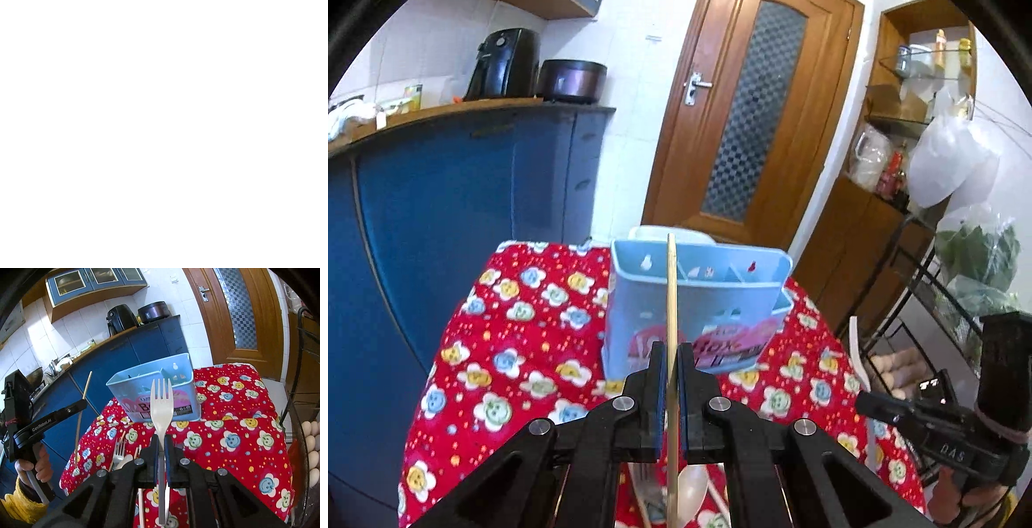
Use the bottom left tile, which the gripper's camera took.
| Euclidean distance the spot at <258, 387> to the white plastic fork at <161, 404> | 30 centimetres |
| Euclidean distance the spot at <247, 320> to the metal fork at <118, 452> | 138 centimetres |
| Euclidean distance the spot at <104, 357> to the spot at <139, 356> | 29 centimetres |
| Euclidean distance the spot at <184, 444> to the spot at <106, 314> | 146 centimetres |
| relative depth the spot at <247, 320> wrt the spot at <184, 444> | 48 centimetres |
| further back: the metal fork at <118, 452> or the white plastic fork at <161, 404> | the metal fork |
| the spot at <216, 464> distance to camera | 17 centimetres |
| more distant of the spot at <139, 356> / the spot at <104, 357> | the spot at <139, 356> |
